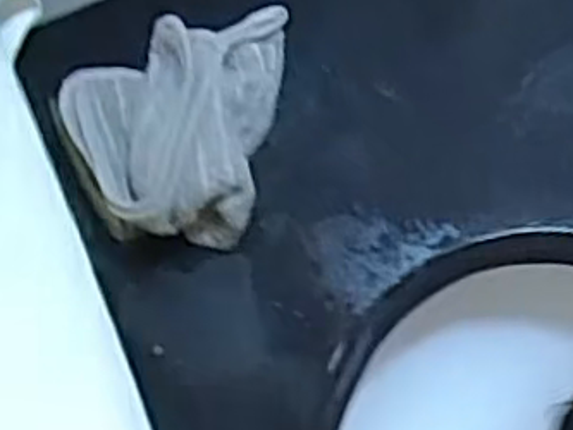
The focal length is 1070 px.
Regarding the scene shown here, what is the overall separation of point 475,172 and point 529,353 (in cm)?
10.8

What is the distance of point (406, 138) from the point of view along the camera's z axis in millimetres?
580

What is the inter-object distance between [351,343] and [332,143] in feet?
0.362

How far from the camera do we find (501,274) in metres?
0.568

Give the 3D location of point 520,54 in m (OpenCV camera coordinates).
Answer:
(0.131, -0.090, 0.587)

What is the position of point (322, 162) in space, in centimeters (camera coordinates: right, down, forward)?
(2.0, -2.8, 57.7)

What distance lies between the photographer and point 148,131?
21.48 inches

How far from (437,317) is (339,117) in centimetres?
12.2

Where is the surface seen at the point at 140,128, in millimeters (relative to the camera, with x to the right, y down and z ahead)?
(-75, -45, 553)

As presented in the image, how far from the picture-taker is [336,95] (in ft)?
1.925

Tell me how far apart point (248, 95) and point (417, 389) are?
187mm

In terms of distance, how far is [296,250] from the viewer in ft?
1.848

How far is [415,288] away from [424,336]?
0.133 feet

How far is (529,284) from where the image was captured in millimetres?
571

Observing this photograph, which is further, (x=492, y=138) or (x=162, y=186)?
(x=492, y=138)

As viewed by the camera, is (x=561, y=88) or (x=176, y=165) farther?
(x=561, y=88)

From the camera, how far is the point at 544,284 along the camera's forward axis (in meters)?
0.570

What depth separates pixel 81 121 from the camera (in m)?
0.567

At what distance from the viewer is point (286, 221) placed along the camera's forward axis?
0.567 m

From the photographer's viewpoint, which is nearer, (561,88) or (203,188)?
(203,188)

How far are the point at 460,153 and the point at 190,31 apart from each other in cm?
16.0
